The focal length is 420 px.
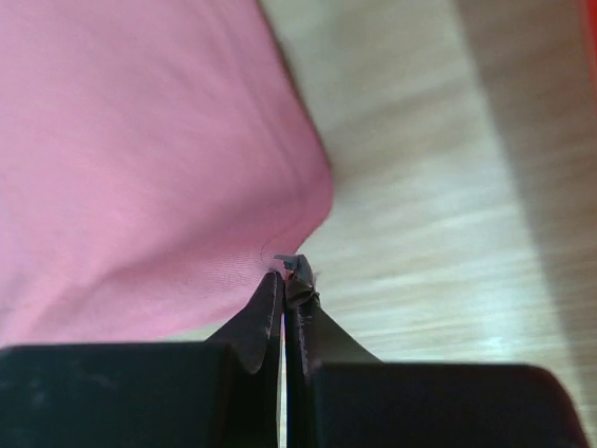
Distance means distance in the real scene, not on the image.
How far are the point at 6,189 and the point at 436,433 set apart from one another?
0.27 meters

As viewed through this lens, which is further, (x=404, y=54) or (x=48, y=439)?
(x=404, y=54)

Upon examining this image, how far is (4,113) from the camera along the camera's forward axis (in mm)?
199

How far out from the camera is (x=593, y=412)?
19.7 cm

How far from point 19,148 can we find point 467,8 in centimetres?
21.2

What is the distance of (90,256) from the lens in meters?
0.25

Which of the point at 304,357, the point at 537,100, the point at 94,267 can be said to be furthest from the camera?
the point at 94,267

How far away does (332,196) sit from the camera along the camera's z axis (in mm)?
172

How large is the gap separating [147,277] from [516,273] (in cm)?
19.8

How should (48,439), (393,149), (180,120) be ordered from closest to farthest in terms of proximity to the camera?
(48,439), (393,149), (180,120)

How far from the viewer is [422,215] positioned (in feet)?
0.54

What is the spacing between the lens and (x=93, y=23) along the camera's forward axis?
161 millimetres

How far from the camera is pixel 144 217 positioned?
217mm

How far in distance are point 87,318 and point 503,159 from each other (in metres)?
0.28

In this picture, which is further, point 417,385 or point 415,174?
point 415,174

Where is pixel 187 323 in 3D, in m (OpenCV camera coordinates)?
(-0.072, 0.064, 0.264)

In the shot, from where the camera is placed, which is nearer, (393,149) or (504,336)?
(393,149)

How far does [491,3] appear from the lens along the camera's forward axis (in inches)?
4.78

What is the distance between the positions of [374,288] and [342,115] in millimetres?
83

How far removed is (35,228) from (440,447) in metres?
0.27

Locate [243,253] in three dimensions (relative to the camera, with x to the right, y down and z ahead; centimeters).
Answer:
(-2.8, 1.5, 21.3)

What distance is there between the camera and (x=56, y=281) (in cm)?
27.6

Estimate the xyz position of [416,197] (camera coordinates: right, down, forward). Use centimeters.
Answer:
(4.6, -1.0, 16.2)
